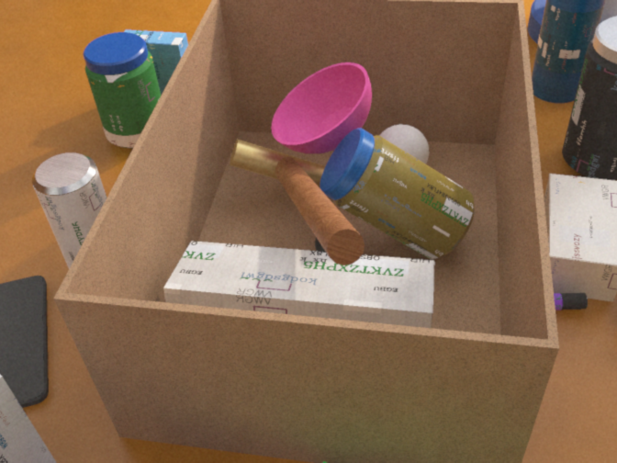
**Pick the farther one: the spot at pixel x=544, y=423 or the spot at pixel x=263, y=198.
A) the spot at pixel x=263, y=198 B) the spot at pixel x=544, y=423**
A

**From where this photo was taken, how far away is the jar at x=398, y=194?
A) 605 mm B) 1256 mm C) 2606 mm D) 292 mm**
A

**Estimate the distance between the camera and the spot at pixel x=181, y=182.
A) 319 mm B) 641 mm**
B

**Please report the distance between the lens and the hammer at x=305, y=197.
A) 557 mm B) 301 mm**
A

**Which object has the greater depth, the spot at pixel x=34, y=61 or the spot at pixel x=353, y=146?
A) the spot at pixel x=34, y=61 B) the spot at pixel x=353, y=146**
A

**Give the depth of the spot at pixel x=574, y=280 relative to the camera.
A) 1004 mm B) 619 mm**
B

